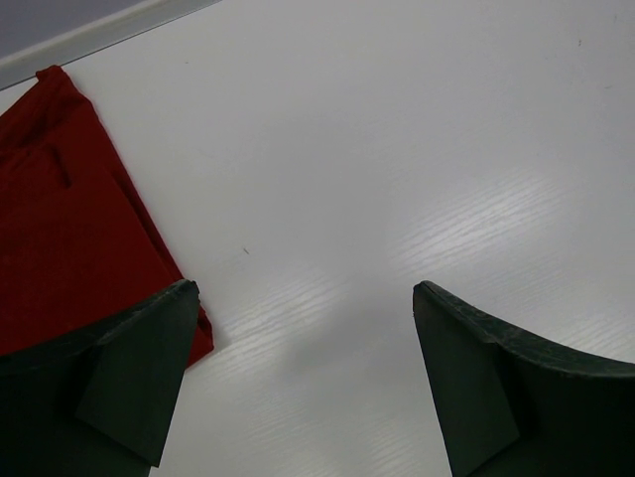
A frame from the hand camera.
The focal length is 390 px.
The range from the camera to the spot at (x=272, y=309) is 0.324 m.
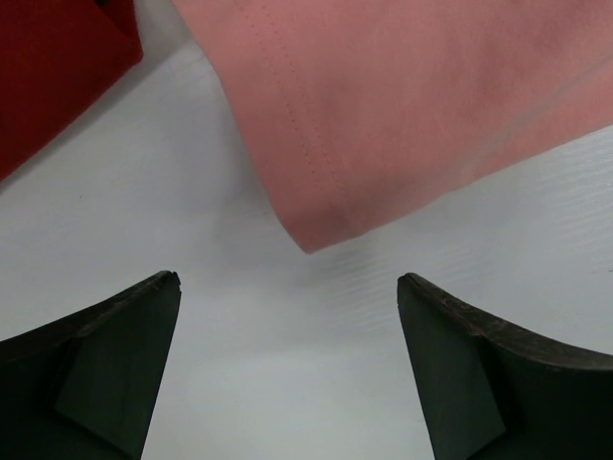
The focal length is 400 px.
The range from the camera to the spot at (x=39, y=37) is 0.120 m.
